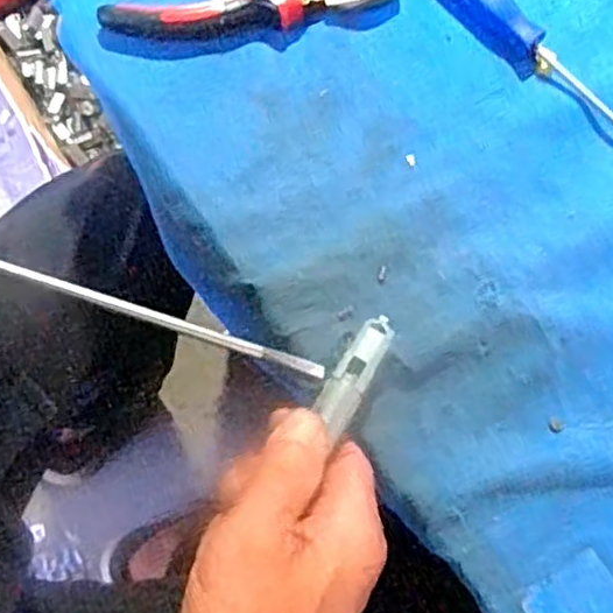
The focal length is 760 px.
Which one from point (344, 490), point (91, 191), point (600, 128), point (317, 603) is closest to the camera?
point (317, 603)

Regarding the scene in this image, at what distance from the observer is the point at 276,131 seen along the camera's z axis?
0.398 metres

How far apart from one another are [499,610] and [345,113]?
9.89 inches

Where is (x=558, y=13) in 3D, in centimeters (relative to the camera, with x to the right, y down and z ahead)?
(14.4, -16.7, 42.5)

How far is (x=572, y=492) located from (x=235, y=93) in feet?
0.848

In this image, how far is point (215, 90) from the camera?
401 millimetres

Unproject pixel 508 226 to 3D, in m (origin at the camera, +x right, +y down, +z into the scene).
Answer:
(0.103, -0.041, 0.386)

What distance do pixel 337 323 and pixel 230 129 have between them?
118 millimetres

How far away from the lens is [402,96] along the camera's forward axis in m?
0.404

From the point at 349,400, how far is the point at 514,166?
155mm

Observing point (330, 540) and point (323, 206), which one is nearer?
point (330, 540)

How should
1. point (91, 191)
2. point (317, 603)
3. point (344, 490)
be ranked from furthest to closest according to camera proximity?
point (91, 191)
point (344, 490)
point (317, 603)

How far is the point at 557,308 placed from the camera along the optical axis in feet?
1.222

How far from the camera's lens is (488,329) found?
0.367m

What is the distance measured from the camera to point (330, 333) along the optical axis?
367 mm

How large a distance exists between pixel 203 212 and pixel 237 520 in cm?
15.6

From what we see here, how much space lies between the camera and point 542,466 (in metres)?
0.358

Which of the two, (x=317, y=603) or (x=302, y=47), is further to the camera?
(x=302, y=47)

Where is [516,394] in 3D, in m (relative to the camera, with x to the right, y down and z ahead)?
(0.099, 0.041, 0.365)

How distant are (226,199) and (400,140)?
9.6cm

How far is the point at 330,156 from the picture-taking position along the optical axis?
1.292ft

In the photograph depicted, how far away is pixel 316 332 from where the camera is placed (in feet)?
1.207

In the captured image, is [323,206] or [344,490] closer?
[344,490]
